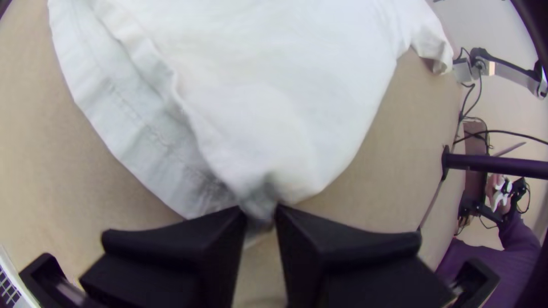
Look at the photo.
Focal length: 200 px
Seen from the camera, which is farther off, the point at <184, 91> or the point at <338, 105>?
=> The point at <338, 105>
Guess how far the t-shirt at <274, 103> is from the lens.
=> 12.9 centimeters
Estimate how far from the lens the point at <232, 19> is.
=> 11.1 centimeters
